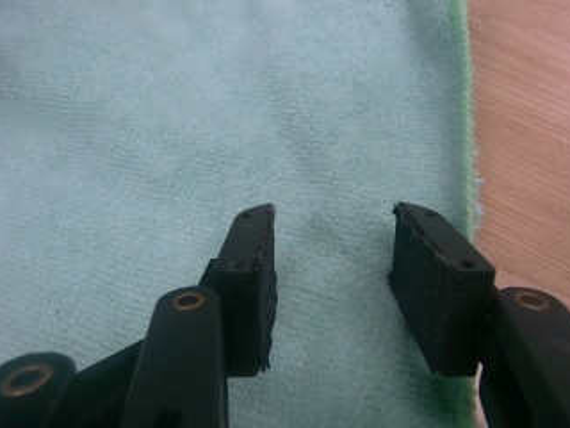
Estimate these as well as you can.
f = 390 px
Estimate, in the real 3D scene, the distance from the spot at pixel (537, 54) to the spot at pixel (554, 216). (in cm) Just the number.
7.1

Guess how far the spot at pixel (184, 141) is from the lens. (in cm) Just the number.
12.9

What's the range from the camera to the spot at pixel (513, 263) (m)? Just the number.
0.106

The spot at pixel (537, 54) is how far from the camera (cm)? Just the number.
14.2

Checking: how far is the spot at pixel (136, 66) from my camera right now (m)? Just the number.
0.161

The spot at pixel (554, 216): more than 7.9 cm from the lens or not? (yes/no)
yes

